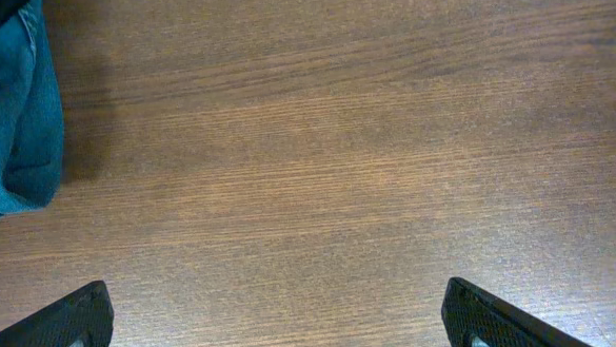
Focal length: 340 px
tool-frame up/down offset to the jeans at 0,123: 13 mm up
sideways move to the jeans at 0,123: 163 mm to the left
the jeans at 0,123 forward separation from fingertips along the gripper's pointing direction: 120 mm
